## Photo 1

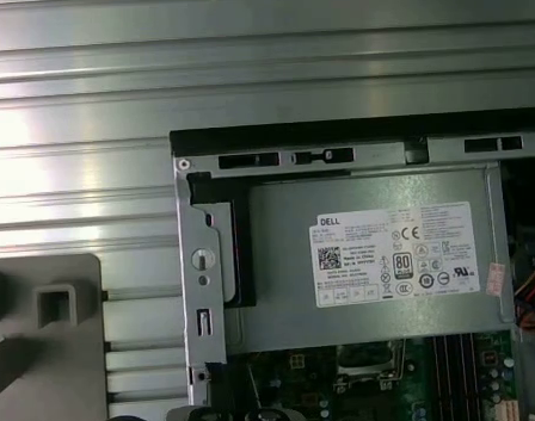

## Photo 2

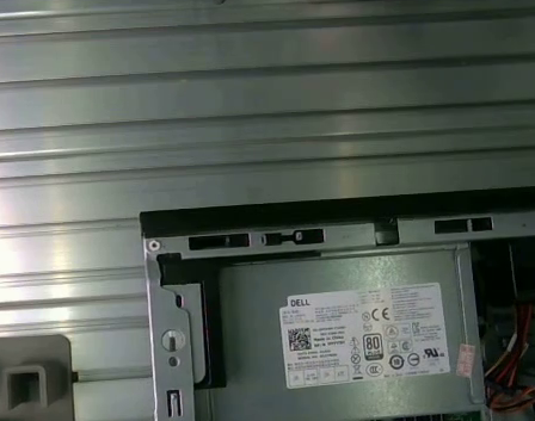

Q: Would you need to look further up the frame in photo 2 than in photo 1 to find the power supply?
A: No.
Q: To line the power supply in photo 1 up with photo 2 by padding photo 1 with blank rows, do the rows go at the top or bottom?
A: Top.
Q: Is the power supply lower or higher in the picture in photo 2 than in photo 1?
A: Lower.
